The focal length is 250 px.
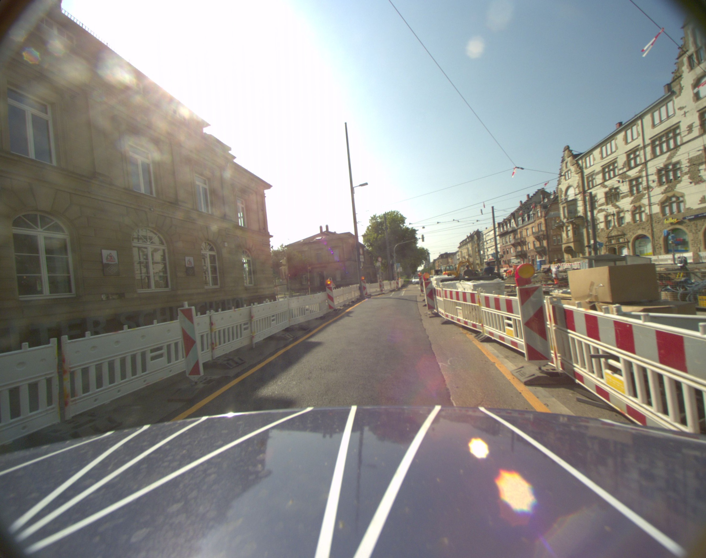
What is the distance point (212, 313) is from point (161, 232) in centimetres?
457

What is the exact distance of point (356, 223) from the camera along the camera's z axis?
1864cm

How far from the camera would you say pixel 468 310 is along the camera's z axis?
5.95 m

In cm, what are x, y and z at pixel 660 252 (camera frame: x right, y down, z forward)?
(3679, -354, 2979)

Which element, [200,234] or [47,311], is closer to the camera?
[47,311]

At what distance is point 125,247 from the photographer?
9.96 m

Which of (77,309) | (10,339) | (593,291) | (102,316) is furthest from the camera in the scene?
(102,316)

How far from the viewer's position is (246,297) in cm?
1767

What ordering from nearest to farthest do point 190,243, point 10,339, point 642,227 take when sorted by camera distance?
point 10,339 < point 190,243 < point 642,227

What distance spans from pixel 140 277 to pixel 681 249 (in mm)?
49832

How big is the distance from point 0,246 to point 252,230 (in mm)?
12892

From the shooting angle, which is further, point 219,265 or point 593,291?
point 219,265

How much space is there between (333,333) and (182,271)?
9.62m

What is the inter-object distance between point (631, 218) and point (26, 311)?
5438cm

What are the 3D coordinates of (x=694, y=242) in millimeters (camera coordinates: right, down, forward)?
(35904, -4136, 26178)

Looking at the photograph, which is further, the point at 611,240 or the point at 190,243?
the point at 611,240

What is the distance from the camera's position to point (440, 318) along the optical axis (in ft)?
27.3

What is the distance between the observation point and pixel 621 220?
35.4 metres

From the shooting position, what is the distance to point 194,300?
42.3ft

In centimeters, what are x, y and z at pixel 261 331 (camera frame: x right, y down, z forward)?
(-247, 131, 659)

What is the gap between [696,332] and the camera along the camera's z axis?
14.7ft

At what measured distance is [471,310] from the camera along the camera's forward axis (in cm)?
578

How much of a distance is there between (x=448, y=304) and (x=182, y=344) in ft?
20.6
